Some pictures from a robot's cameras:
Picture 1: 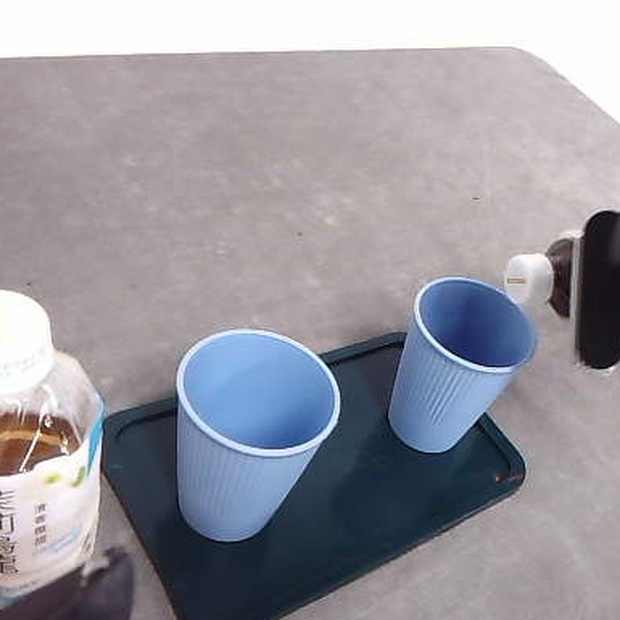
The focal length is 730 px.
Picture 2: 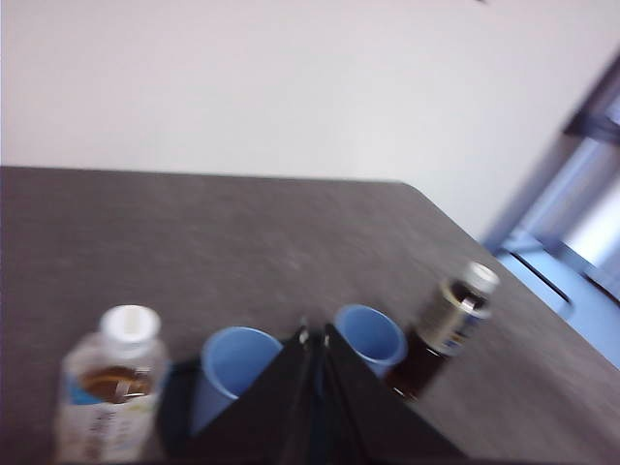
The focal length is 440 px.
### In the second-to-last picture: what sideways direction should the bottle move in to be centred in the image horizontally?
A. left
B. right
B

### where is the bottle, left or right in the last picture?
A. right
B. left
A

